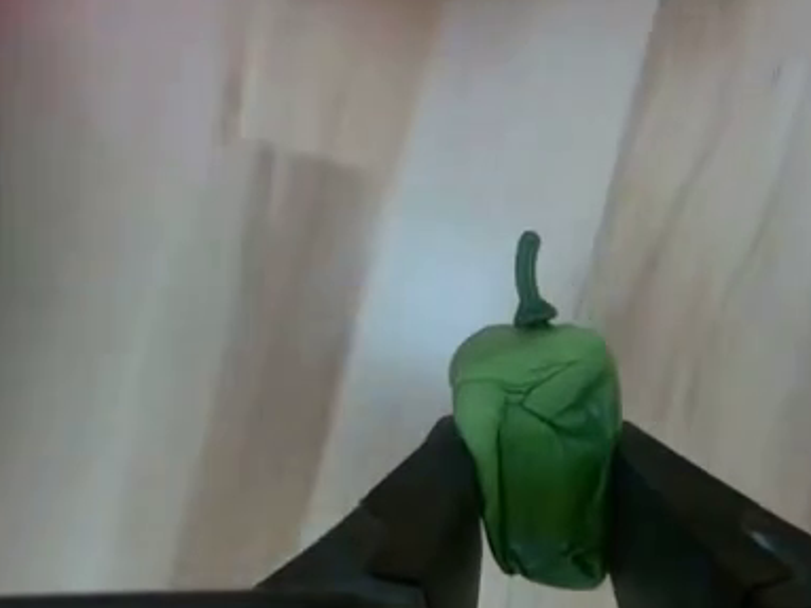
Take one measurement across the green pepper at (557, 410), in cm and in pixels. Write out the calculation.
Actual size ≈ 2.2 cm
Edge pixels: (456, 422), (618, 403)
Apparent size = sqrt((618 - 456)^2 + (422 - 403)^2) = 163 px
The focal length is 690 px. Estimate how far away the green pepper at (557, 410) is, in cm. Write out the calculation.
Distance = focal length * actual size / apparent size = 690 * 2.2 / 163 = 9.3 cm
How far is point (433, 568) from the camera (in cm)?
6.3
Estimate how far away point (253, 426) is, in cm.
15.1
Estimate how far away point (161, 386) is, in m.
0.154
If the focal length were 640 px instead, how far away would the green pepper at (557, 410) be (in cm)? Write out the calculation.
Distance = focal length * actual size / apparent size = 640 * 2.2 / 163 = 8.6 cm
